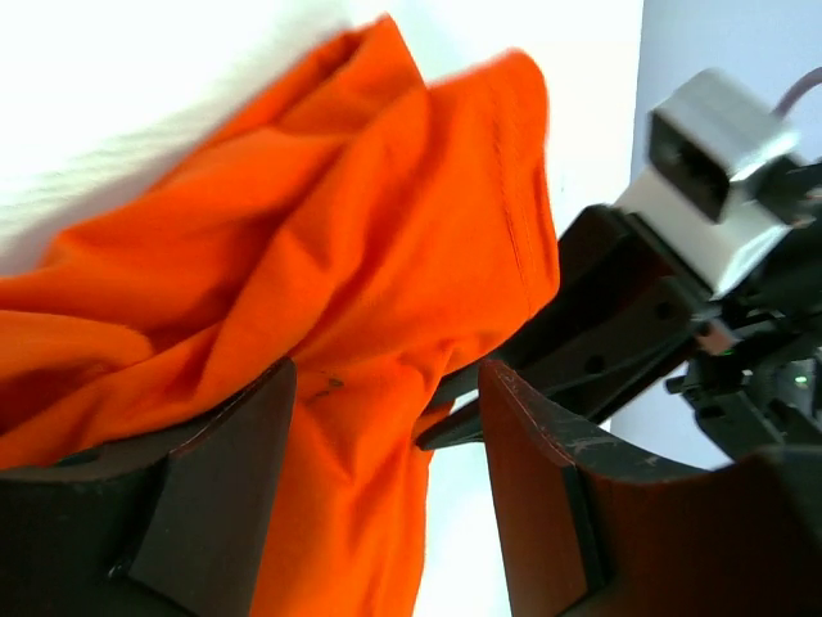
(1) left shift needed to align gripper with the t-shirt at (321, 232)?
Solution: yep
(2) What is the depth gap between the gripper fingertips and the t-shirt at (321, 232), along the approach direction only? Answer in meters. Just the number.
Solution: 0.018
